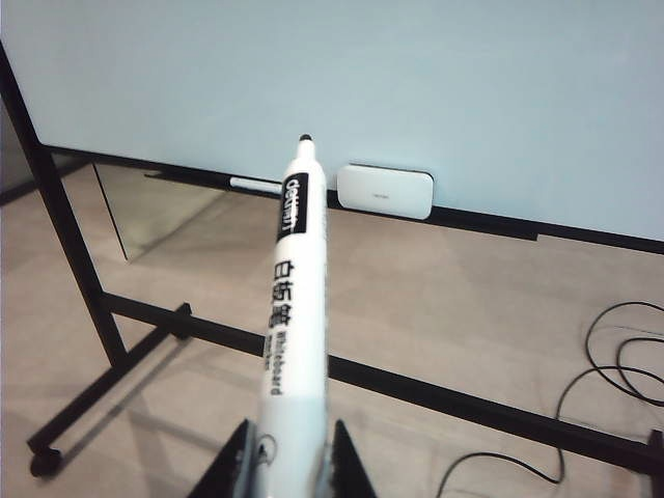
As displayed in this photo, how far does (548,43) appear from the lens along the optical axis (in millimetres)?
475

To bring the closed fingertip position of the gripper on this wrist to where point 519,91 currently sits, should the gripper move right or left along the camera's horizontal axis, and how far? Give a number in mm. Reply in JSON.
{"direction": "right", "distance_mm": 203}

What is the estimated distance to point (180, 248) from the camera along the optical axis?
1930 millimetres

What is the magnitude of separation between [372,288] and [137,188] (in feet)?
4.503

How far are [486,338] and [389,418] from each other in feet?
1.333

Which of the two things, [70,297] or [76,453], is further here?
[70,297]

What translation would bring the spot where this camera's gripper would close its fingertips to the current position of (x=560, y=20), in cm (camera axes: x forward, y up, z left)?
(36.5, 25.9, -22.6)

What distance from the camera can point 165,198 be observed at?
234.4 centimetres

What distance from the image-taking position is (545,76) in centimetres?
49.1

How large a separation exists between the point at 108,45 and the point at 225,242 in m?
1.272

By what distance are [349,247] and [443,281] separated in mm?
412

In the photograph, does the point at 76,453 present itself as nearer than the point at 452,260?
Yes

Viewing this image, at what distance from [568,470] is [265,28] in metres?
1.048

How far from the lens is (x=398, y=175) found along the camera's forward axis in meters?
0.597

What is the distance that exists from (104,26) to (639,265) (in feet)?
5.661

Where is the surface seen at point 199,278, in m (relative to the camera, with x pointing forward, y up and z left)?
(1.735, -0.114, 0.508)

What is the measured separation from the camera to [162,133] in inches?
29.90

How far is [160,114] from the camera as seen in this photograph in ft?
2.432

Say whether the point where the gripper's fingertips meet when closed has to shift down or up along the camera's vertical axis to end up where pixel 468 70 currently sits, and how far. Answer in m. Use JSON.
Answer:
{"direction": "up", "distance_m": 0.232}

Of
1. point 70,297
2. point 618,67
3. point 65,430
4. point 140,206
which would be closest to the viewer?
point 618,67

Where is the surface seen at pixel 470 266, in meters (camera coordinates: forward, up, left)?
(1.697, -0.067, -0.476)

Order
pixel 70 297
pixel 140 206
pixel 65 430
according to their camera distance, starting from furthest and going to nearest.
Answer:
pixel 140 206
pixel 70 297
pixel 65 430

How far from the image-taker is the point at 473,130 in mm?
549

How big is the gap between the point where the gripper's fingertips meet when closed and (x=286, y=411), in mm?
5

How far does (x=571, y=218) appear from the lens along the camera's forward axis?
1.814 feet

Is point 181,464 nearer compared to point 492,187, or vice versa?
point 492,187

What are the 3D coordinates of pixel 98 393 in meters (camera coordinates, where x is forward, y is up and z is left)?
(1.145, -0.353, 0.579)
